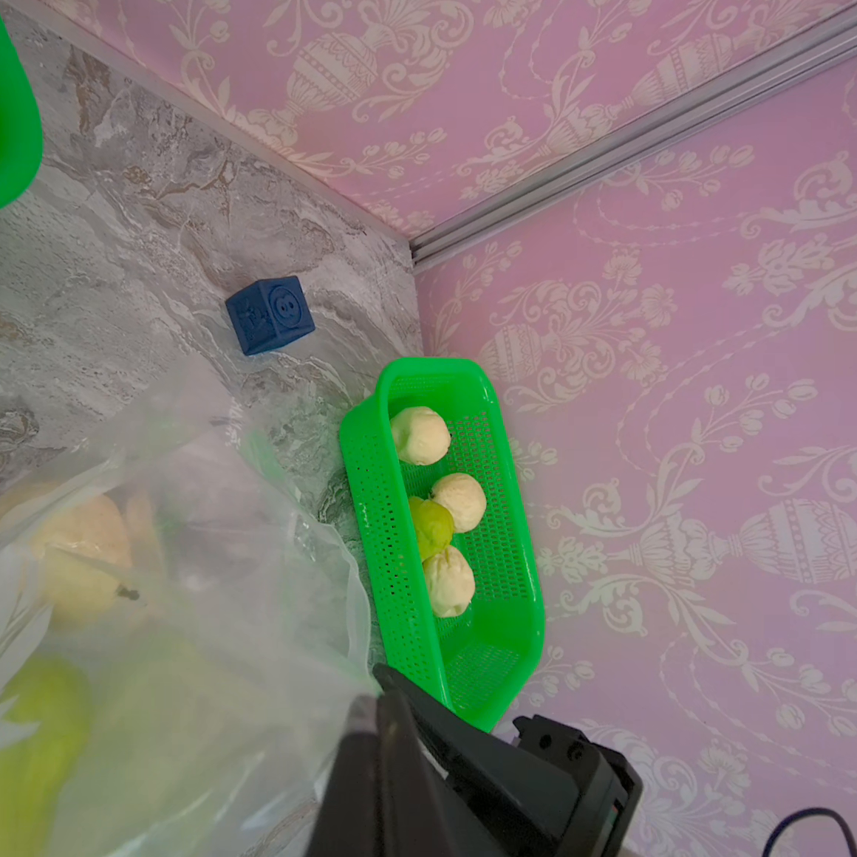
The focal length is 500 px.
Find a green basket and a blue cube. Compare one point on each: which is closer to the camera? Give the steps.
Green basket: pixel (470, 657), depth ≈ 63.6 cm
Blue cube: pixel (269, 312), depth ≈ 45.6 cm
Compare the depths: 45.6 < 63.6
Answer: blue cube
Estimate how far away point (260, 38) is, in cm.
46.5
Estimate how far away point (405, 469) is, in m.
0.648
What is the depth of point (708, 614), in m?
0.569
